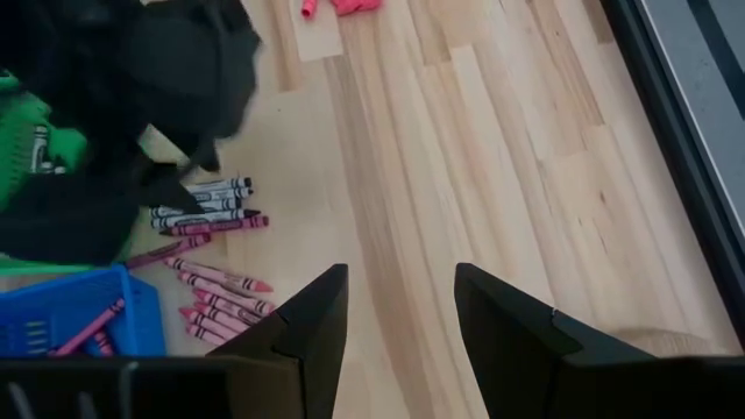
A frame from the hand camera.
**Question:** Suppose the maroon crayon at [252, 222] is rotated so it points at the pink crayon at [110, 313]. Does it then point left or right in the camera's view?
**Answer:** left

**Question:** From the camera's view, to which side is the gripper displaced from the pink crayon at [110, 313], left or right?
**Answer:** right

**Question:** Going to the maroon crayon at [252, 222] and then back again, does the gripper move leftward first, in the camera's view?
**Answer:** yes

